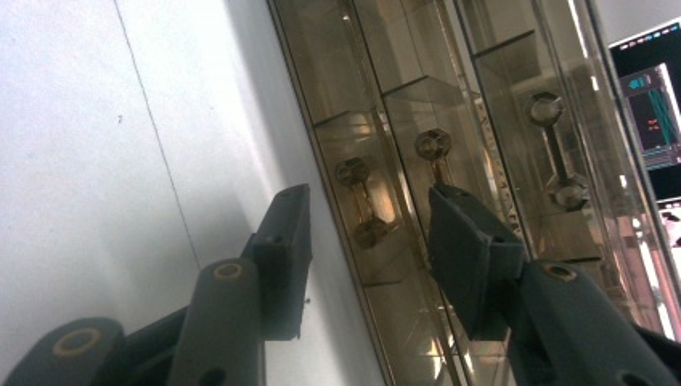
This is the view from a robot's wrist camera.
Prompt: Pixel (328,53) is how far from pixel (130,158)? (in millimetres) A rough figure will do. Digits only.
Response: 83

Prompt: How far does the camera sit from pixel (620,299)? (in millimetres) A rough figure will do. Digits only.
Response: 100

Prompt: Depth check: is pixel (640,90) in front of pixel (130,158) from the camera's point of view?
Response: no

